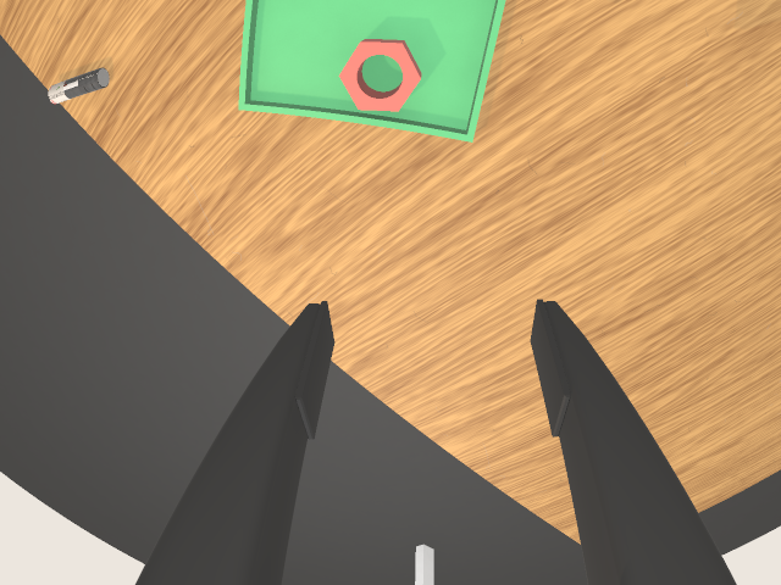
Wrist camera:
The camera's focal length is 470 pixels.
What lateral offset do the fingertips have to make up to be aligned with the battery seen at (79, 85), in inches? 9.1in to the left.
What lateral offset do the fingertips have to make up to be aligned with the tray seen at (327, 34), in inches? 2.3in to the left.
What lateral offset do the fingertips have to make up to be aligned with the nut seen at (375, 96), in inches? 1.2in to the left.
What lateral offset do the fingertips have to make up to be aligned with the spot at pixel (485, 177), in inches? 1.4in to the right.
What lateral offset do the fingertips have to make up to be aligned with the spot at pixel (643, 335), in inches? 7.1in to the right.
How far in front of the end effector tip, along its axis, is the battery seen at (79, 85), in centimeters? 15.4cm.
